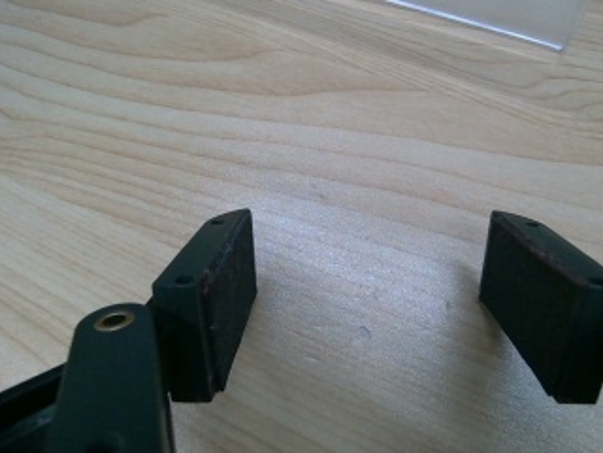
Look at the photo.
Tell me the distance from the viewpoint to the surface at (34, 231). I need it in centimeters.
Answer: The range from the camera to the surface at (34, 231) is 12.0 cm.
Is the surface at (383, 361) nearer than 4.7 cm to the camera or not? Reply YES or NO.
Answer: NO.
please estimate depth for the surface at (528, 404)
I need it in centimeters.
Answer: From the viewpoint of this photo, the surface at (528, 404) is 8.8 cm away.
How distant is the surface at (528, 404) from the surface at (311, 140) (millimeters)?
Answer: The surface at (528, 404) lies at a distance from the surface at (311, 140) of about 92 mm.
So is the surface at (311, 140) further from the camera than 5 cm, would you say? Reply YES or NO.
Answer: YES.
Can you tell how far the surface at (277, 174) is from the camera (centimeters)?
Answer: From where the picture was taken, the surface at (277, 174) is about 12.4 cm away.
